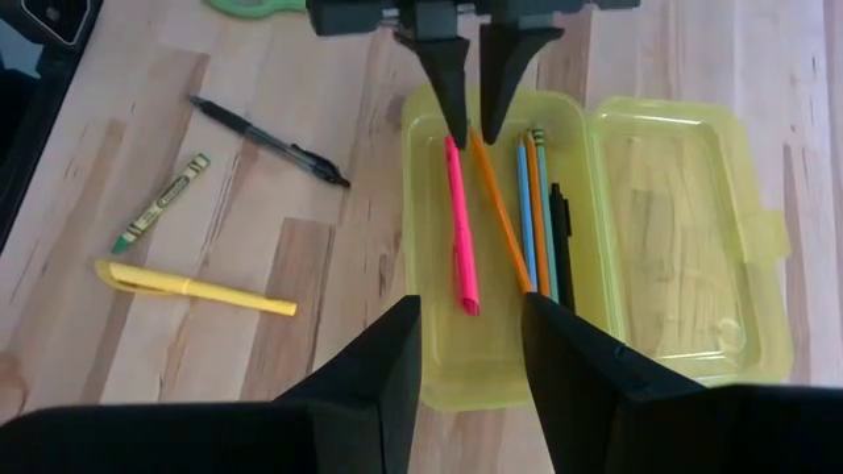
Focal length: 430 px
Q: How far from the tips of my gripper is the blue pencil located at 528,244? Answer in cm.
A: About 21.7 cm.
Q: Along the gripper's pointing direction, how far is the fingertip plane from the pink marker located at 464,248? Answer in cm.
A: About 18.7 cm.
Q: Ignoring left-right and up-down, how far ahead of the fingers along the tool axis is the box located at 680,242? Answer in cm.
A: About 21.7 cm.
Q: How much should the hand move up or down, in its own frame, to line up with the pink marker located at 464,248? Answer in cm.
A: 5.9 cm down.
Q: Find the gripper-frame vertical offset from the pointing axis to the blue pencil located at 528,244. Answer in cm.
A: 6.1 cm down.
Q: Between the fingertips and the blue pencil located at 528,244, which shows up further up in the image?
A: The blue pencil located at 528,244.
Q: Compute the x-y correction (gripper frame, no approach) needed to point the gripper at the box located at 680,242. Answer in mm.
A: 187 mm right; 67 mm down.
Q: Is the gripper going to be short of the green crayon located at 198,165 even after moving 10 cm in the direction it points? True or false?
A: True.
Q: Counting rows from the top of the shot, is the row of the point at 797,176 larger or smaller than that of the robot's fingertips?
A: Smaller.
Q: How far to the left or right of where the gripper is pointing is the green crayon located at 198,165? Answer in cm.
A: 18.2 cm left.
